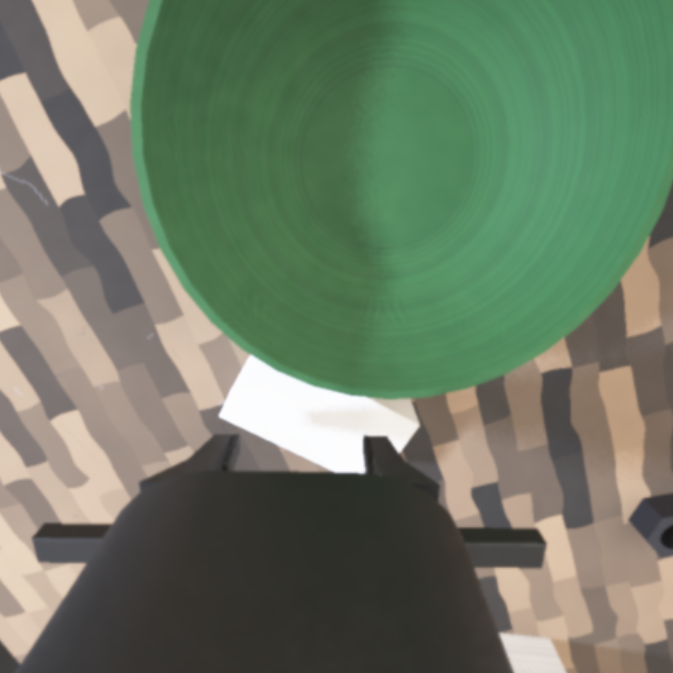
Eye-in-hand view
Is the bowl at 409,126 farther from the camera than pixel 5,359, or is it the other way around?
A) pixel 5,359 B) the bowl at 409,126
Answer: A
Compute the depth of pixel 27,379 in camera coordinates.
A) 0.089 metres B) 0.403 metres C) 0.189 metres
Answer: C
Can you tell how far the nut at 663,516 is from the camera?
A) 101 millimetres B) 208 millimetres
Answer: B
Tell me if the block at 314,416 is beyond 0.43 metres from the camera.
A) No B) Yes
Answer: A
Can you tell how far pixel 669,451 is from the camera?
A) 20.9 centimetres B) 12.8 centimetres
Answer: A
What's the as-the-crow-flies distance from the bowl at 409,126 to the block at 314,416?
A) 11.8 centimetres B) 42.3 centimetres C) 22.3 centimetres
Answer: A
